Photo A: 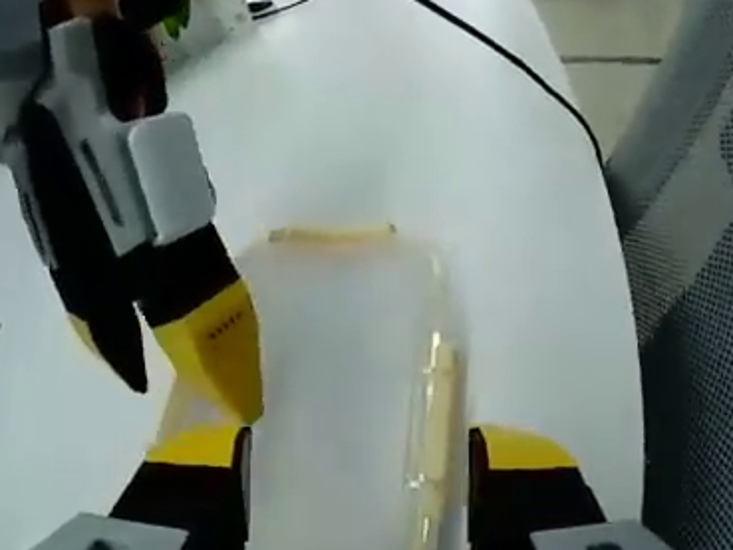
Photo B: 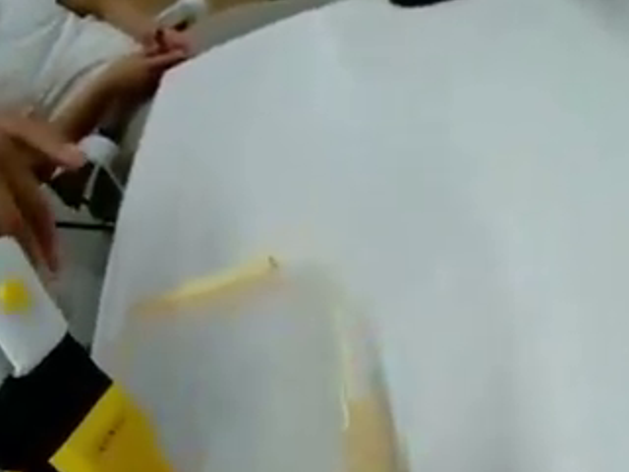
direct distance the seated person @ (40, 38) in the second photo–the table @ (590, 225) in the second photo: 882 millimeters
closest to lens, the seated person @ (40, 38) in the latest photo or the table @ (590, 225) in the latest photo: the table
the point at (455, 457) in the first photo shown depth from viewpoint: 188 millimeters
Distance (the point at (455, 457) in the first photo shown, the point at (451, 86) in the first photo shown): 314 millimeters
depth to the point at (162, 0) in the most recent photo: 1484 millimeters
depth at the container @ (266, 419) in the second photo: 190 millimeters
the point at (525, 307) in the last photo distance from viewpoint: 178 millimeters
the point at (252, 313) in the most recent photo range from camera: 228 millimeters
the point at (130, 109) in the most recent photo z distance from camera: 663 millimeters
